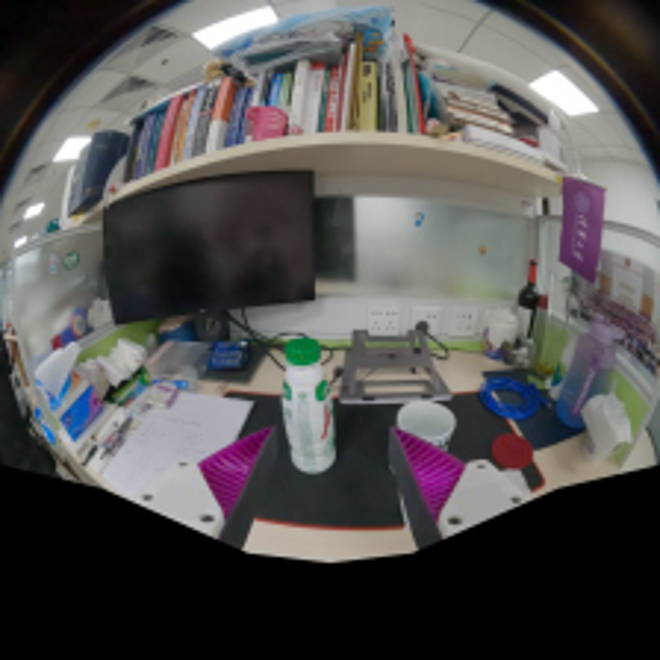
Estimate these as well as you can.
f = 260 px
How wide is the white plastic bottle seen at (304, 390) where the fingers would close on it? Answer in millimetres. 58 mm
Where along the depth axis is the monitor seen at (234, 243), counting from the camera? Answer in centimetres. 53.4 cm
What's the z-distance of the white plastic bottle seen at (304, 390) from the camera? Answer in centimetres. 27.1 cm
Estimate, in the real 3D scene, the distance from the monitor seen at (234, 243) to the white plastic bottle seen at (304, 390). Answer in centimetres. 41.7 cm
